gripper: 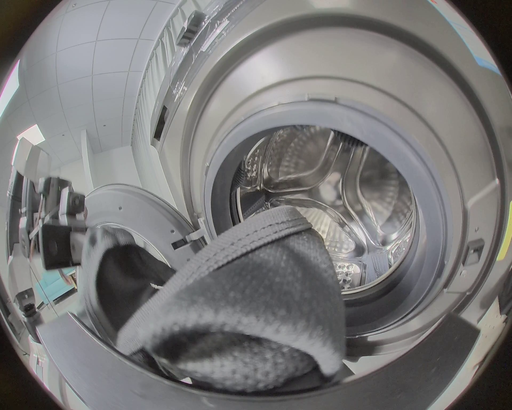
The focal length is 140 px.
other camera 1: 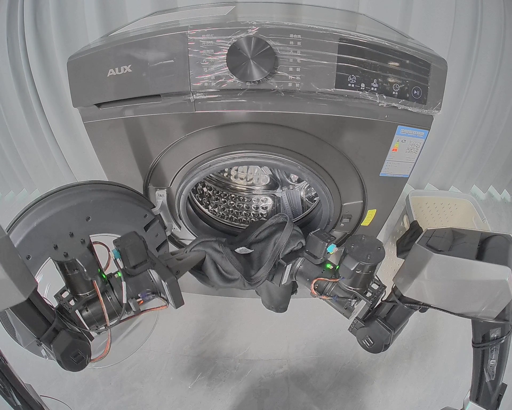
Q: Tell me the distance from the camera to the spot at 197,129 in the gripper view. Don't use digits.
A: one hundred eighty-three millimetres
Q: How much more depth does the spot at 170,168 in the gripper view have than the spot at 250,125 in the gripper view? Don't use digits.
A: one hundred sixty millimetres
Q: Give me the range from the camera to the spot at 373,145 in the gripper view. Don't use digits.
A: sixty-nine millimetres
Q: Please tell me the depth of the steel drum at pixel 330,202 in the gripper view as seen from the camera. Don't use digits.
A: three hundred seventy-eight millimetres
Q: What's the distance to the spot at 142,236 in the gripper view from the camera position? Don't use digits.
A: two hundred thirty-six millimetres
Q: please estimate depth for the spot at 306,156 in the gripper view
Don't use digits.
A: three hundred eighty-five millimetres
